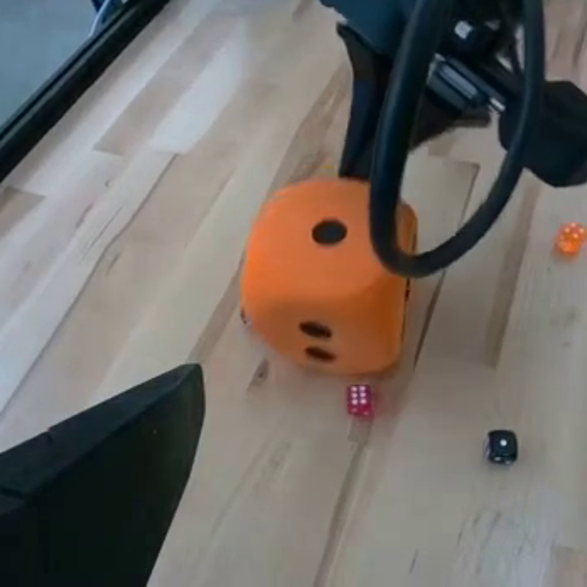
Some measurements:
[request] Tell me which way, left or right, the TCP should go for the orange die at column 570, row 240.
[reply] right
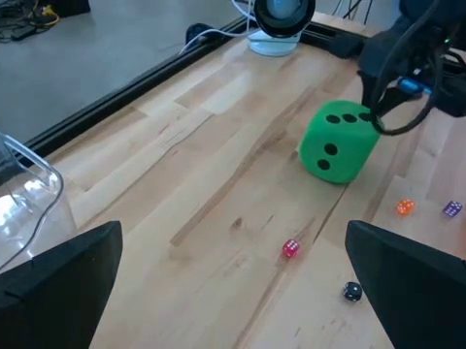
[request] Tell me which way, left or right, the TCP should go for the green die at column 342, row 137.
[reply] right
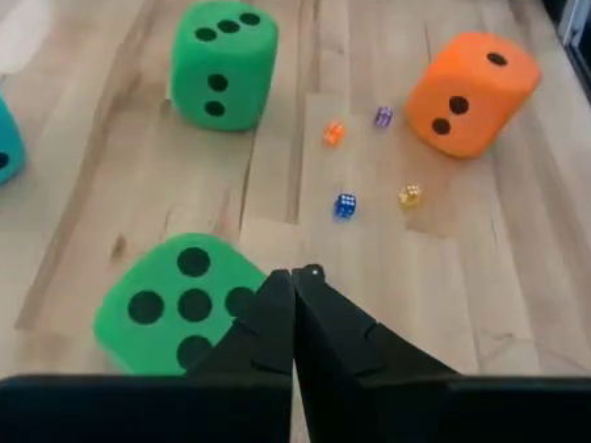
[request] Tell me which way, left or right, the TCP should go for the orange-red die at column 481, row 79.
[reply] right
